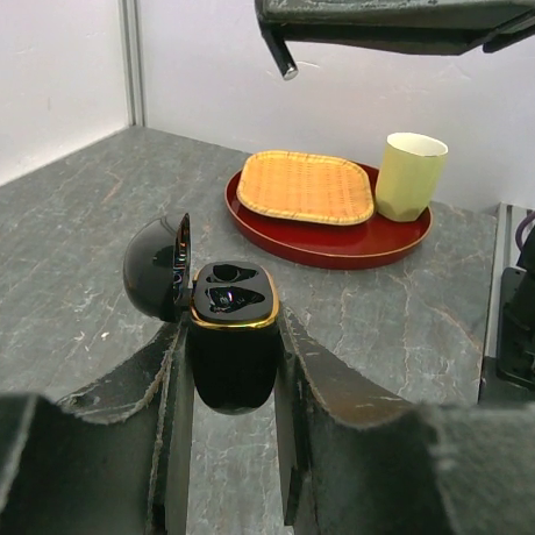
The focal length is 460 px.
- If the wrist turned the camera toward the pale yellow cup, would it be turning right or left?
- right
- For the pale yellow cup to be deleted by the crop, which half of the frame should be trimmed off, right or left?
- right
